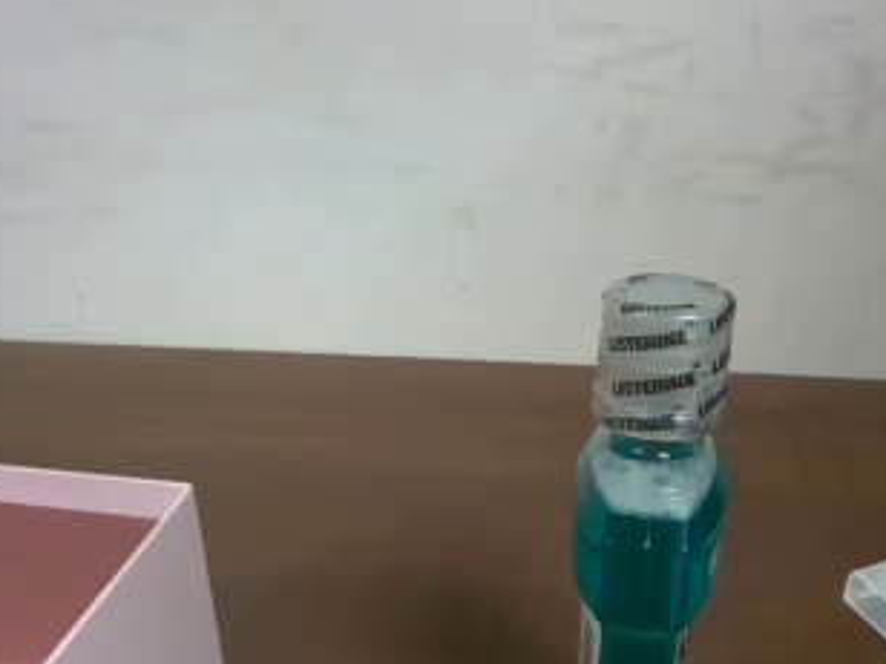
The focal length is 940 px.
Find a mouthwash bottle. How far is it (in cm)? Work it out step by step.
Position in the image: (651, 616)
Edges: (577, 575), (712, 584)
Size in the image = √((712 - 577)² + (584 - 575)²) = 135 px
Physical size ≈ 3.3 cm
Distance = focal length · physical size / size in the image = 940 · 3.3 / 135 = 23.0 cm
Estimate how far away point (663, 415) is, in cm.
20.9
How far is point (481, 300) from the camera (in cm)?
60.5
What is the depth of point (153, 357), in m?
0.636
